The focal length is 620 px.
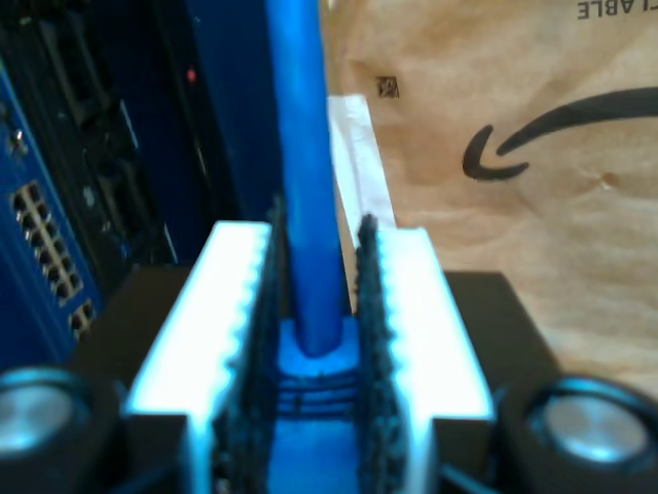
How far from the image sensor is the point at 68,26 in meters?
0.433

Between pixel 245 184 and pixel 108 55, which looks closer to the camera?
pixel 108 55

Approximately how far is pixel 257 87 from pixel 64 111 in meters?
0.182

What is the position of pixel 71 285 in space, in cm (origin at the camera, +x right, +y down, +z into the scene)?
(-18.9, 2.9, 45.0)

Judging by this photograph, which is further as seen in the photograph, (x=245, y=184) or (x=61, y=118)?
(x=245, y=184)

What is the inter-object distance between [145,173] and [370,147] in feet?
0.621

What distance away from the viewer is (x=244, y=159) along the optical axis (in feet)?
2.001

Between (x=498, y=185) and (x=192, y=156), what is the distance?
28.9cm

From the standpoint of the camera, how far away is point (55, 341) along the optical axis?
447 mm

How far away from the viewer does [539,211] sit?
1.754ft

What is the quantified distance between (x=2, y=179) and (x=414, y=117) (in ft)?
1.003

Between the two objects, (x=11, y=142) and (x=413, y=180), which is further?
(x=413, y=180)

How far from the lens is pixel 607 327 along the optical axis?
0.563m

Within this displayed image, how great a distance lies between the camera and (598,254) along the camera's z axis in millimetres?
535

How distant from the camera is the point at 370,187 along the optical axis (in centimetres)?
56.1

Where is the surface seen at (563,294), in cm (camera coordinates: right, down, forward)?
(20.4, 4.5, 56.4)

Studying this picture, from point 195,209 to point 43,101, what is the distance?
0.767 ft

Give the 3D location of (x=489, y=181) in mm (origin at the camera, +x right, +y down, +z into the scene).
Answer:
(130, -54, 532)

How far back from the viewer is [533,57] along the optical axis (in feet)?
1.532

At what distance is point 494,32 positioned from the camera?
464mm

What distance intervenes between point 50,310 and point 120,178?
0.110m
